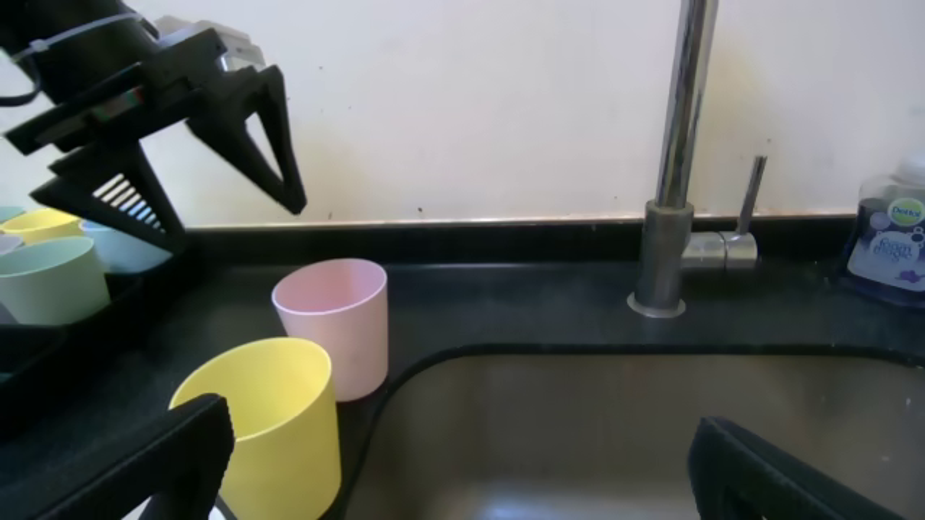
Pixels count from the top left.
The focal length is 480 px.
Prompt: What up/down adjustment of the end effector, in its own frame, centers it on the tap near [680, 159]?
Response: down 3.0 cm

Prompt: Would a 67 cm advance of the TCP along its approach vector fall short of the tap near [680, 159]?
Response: no

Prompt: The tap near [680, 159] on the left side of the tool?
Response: no

